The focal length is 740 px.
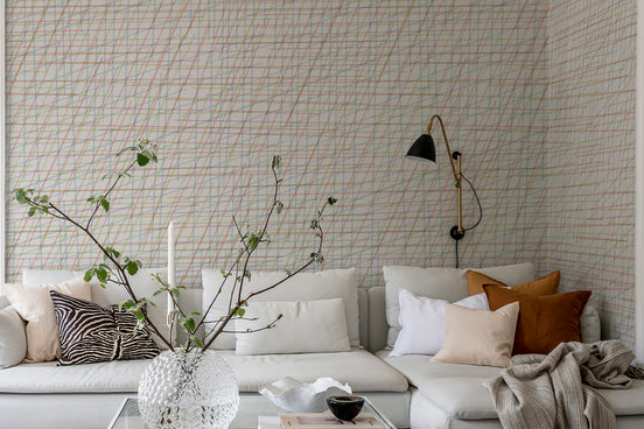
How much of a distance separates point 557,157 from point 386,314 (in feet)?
4.12

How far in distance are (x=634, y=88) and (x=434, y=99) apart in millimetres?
1013

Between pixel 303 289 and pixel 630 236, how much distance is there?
1491mm

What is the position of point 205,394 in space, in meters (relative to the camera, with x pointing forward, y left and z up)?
(2.04, 0.33, -0.50)

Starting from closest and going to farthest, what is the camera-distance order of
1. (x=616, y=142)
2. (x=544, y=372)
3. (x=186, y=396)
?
(x=186, y=396), (x=544, y=372), (x=616, y=142)

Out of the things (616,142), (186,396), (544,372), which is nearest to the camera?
(186,396)

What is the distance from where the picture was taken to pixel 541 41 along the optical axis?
13.9 ft

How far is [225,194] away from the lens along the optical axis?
12.9 ft

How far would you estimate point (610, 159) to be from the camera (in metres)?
3.63

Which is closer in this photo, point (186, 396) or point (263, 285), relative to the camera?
point (186, 396)

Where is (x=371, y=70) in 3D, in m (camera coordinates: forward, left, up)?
(4.07, -0.26, 0.77)

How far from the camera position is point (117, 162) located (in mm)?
3839

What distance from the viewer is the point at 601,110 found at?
3714mm

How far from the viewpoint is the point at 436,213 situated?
162 inches

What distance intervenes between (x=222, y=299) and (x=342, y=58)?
4.79 feet

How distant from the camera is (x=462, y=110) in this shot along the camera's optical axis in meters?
4.15

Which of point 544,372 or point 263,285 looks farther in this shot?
point 263,285

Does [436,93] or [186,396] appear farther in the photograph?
[436,93]

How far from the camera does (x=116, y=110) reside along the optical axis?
3866mm

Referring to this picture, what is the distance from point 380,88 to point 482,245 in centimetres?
101

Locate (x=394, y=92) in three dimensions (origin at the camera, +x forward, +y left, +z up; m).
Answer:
(4.09, -0.38, 0.65)

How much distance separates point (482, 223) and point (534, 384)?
1.47 m

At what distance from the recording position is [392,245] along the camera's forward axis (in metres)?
4.07
